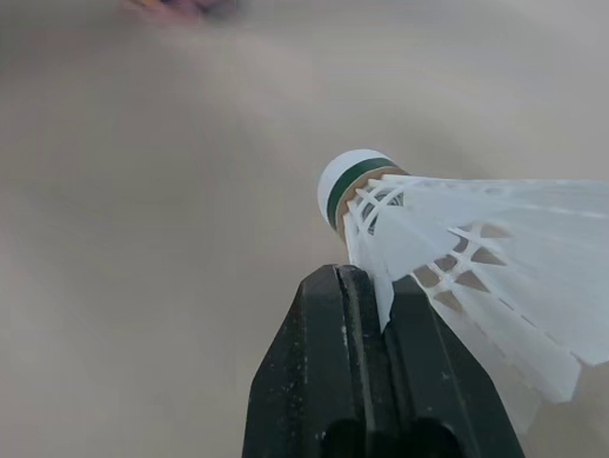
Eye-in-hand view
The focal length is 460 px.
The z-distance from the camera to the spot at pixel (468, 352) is 6 centimetres.
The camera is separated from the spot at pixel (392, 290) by 7 centimetres.
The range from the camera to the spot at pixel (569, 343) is 10 centimetres.
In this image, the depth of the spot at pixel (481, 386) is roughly 6 centimetres.
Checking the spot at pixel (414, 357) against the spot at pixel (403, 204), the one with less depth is the spot at pixel (414, 357).
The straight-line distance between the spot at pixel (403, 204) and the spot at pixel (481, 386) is 5 centimetres.
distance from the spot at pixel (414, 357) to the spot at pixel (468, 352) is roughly 1 centimetre
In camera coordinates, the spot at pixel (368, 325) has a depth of 7 centimetres.
